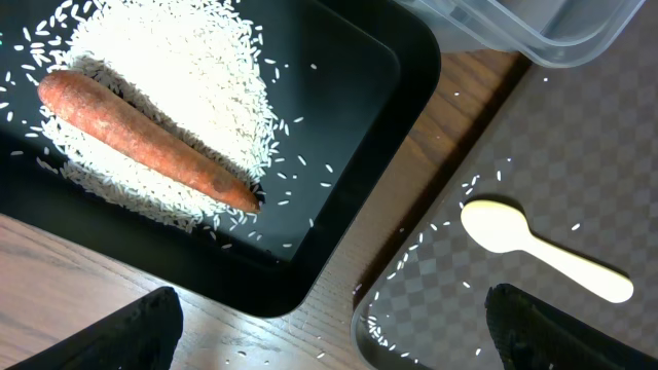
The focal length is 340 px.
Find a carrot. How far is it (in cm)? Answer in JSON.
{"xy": [78, 99], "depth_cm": 16.8}
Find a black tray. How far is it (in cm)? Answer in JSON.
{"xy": [360, 98], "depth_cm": 20.6}
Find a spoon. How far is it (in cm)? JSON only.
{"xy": [495, 222], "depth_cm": 23.6}
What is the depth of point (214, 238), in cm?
22.5
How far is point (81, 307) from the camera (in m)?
0.237
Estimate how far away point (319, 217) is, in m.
0.225
